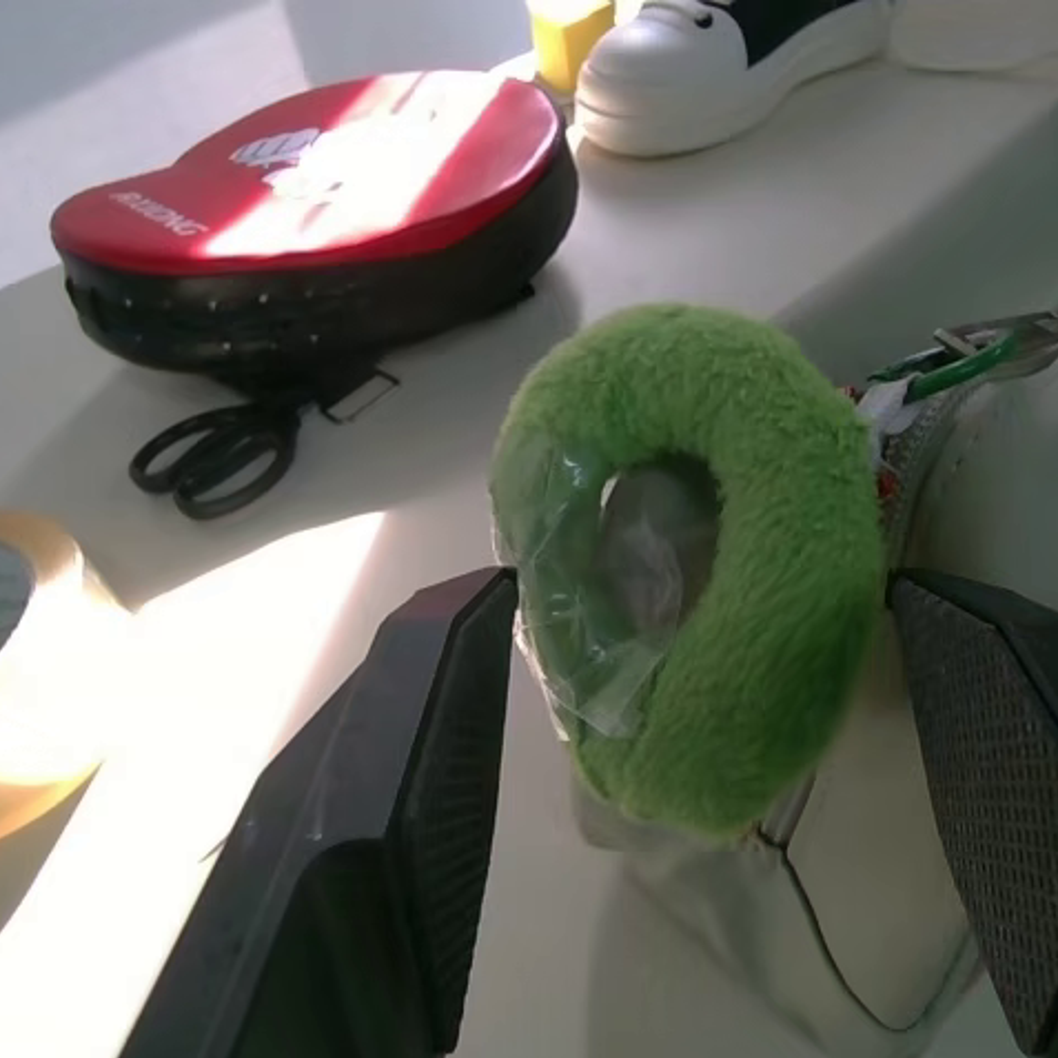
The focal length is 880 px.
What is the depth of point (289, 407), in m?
0.37
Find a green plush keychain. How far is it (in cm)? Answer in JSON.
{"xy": [695, 719], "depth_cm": 10.2}
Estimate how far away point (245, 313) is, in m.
0.34
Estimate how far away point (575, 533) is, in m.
0.12
